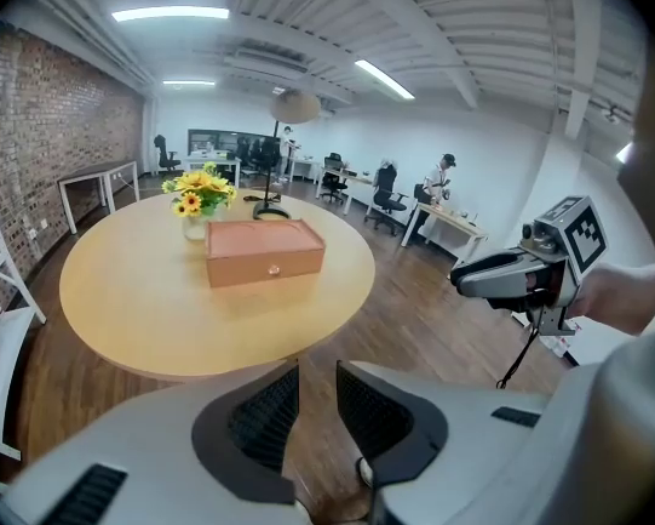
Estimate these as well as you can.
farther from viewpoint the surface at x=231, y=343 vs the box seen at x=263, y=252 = the box seen at x=263, y=252
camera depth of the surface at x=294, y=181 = 5.47 metres
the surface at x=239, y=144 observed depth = 4.39 metres
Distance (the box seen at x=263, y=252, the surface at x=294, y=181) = 5.82 metres
